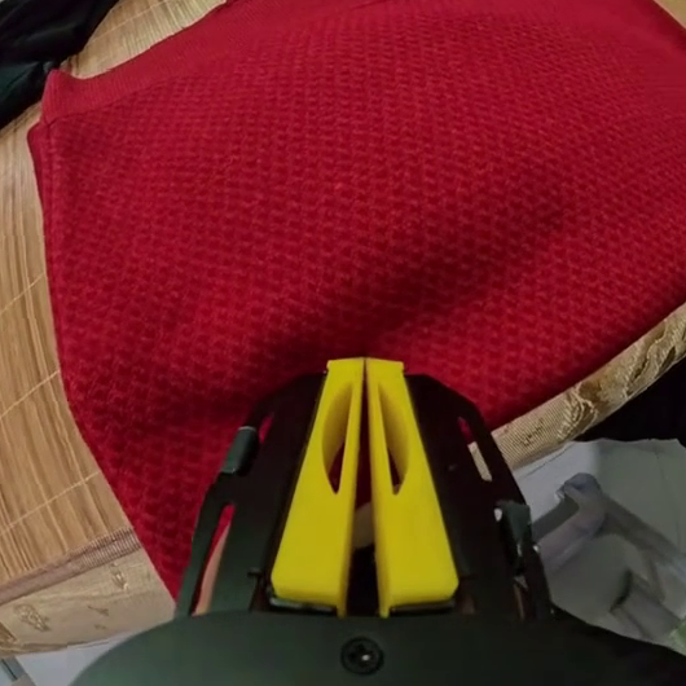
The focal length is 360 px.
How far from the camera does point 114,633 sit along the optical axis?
23.1 cm

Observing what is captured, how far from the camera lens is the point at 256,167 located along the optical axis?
0.646ft

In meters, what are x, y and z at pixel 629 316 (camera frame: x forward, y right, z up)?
(0.175, 0.168, 0.019)

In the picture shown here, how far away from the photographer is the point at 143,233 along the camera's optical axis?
19.4cm

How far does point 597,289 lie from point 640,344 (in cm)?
8.7

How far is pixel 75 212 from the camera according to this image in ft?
0.64

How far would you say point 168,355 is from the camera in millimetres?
174

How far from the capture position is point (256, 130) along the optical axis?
203 mm

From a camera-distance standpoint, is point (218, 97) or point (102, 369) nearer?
point (102, 369)

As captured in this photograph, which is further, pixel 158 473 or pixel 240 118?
pixel 240 118

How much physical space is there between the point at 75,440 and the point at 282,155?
0.24m

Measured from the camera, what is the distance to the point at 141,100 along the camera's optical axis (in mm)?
218

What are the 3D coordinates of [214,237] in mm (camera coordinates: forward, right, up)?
(190, -71, 58)

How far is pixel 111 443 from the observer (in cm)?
16.3

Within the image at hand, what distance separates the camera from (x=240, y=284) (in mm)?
183

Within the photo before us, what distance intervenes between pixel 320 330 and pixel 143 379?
3.74 inches

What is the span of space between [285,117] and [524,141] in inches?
5.79

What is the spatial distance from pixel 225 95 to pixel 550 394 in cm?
28.0

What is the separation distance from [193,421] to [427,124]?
21.1 cm

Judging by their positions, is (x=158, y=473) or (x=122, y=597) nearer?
(x=158, y=473)

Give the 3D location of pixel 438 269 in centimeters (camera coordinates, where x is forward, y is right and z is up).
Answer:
(18.2, 4.8, 3.8)
